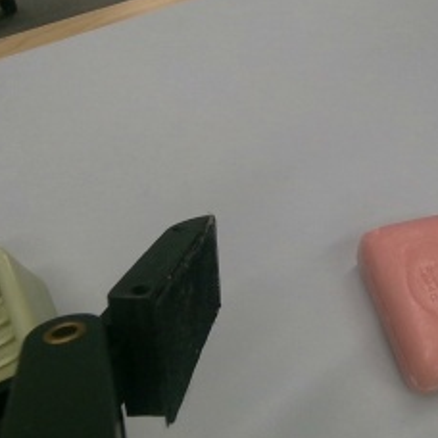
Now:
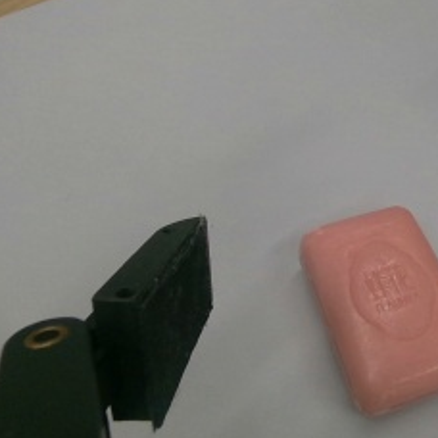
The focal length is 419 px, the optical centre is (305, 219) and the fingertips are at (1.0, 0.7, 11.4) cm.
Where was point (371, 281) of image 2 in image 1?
[426, 275]
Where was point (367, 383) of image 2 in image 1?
[424, 360]
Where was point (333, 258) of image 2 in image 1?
[391, 254]
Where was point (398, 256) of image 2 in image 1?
out of view
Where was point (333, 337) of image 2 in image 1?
[391, 321]
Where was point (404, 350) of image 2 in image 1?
out of view
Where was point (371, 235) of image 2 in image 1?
[424, 236]
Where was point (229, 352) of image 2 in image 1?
[293, 334]
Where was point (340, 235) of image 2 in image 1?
[397, 235]
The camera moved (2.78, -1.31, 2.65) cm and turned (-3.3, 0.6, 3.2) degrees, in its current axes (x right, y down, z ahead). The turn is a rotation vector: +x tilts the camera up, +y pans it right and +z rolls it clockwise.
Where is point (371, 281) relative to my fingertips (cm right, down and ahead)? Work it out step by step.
Match in image 1: (426, 275)
Lens distortion: small
With the camera's turn undone = (426, 275) rotated by (3.3, -0.6, -3.2) degrees = (423, 244)
Parallax in x = 423 - 371 = 52 px
Pixels from centre = 423 - 305 = 118 px
Depth = (focal length · move right - pixels from centre · move ahead) / parallax = (419 · 2.78 - 118 · 2.65) / 52 = (1164.82 - 312.7) / 52 = 852.12 / 52 = 16.4 cm
Right of the camera = (x - centre x) · depth / focal length = (371 - 305) · 16.4 / 419 = 2.6 cm
Down from the camera = (y - centre y) · depth / focal length = (281 - 219) · 16.4 / 419 = 2.4 cm
From the fingertips = (right, down, depth) - fingertips = (2.6, 2.4, 16.4) - (1.0, 0.7, 11.4) = (1.6, 1.7, 5.0) cm
Between the fingers? no
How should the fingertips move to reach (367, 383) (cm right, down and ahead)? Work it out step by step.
Match in image 1: (424, 360)
Lens distortion: small
With the camera's turn undone = (424, 360) rotated by (3.3, -0.6, -3.2) degrees = (424, 327)
Parallax in x = 424 - 367 = 57 px
Pixels from centre = 424 - 305 = 119 px
Depth = (focal length · move right - pixels from centre · move ahead) / parallax = (419 · 2.78 - 119 · 2.65) / 57 = (1164.82 - 315.35) / 57 = 849.47 / 57 = 14.9 cm
Right of the camera = (x - centre x) · depth / focal length = (367 - 305) · 14.9 / 419 = 2.2 cm
Down from the camera = (y - centre y) · depth / focal length = (383 - 219) · 14.9 / 419 = 5.8 cm
From the fingertips = (right, down, depth) - fingertips = (2.2, 5.8, 14.9) - (1.0, 0.7, 11.4) = (1.2, 5.1, 3.5) cm
Between the fingers? no
